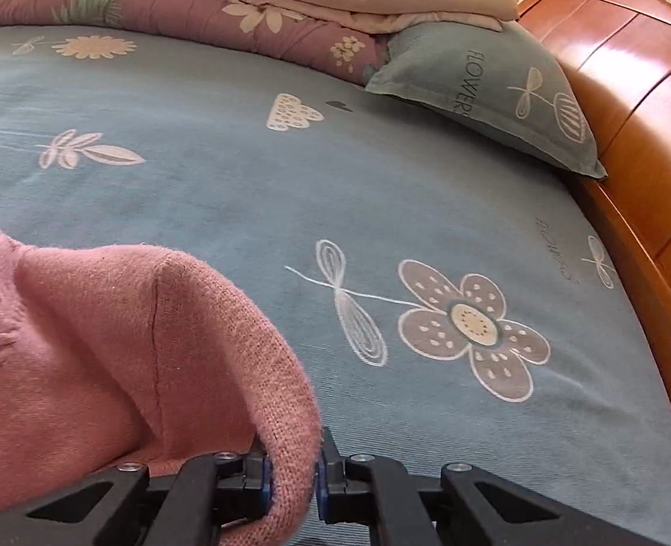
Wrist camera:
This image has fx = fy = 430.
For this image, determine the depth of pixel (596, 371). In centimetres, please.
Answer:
38.3 centimeters.
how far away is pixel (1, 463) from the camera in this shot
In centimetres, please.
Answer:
10.9 centimeters.
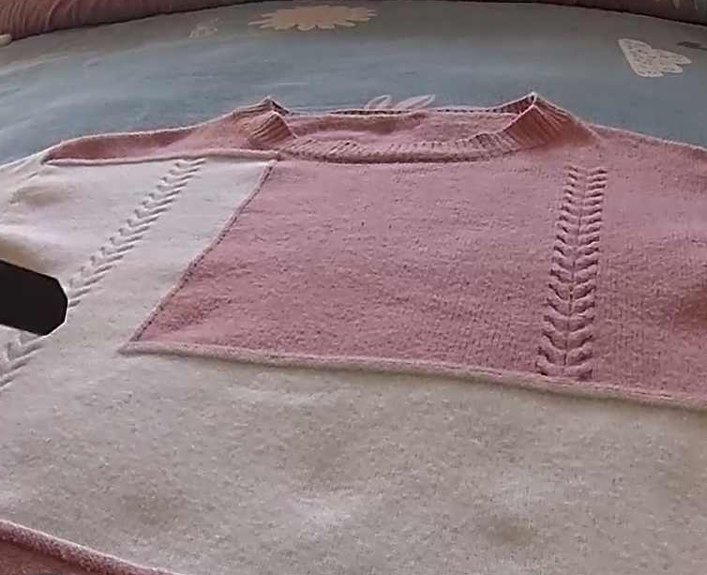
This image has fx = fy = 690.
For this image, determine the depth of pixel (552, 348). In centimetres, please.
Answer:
25.5 centimeters.
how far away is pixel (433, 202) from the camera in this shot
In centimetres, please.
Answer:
36.2 centimeters.
